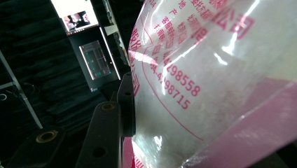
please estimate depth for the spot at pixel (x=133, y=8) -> 1.94 m
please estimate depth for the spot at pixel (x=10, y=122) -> 2.22 m
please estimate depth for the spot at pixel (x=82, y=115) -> 2.41 m
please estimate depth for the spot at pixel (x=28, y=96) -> 2.22 m
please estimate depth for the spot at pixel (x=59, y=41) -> 2.12 m
